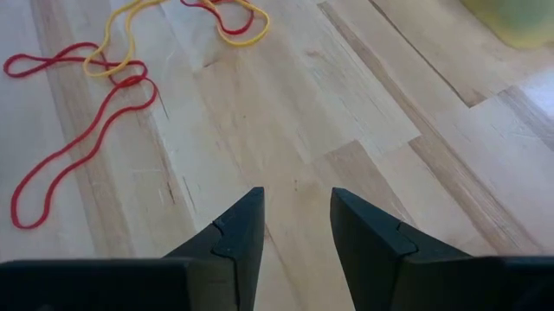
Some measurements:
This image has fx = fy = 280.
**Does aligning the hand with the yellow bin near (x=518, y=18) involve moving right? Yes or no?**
Yes

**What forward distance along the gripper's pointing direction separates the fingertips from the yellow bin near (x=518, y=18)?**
Around 17.0 centimeters forward.

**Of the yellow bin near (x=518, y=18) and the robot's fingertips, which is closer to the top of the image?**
The yellow bin near (x=518, y=18) is closer to the top edge than the robot's fingertips.

